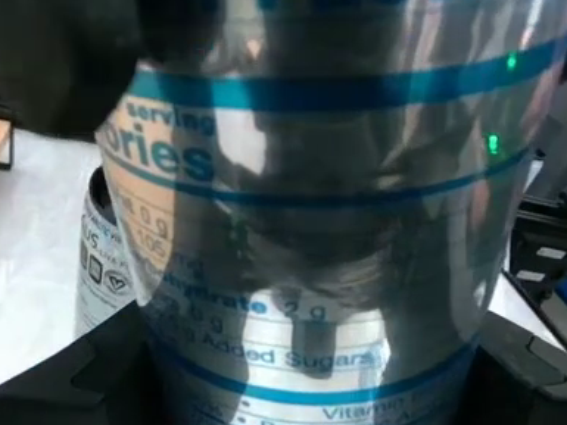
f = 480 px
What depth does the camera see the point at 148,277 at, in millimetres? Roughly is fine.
63 millimetres.
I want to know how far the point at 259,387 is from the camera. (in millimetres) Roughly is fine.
62 millimetres.
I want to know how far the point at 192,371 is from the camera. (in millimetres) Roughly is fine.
66 millimetres.
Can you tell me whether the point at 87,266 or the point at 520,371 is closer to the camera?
The point at 520,371.
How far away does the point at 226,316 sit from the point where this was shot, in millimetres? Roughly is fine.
59 millimetres.
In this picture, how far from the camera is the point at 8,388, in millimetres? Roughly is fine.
56 millimetres.
